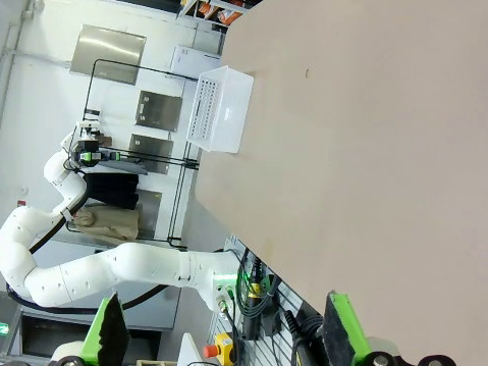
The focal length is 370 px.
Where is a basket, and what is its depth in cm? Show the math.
Position in the image: (219, 109)
Edge pixels: (210, 151), (228, 68)
Span in pixels = √((228 − 210)² + (151 − 68)²) = 85 px
Actual span ≈ 20.0 cm
Distance = focal length × actual span ÷ span in pixels = 370 × 20.0 ÷ 85 = 87.1 cm
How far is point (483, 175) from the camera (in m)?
0.283
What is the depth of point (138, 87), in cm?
396.6
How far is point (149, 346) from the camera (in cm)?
511.3
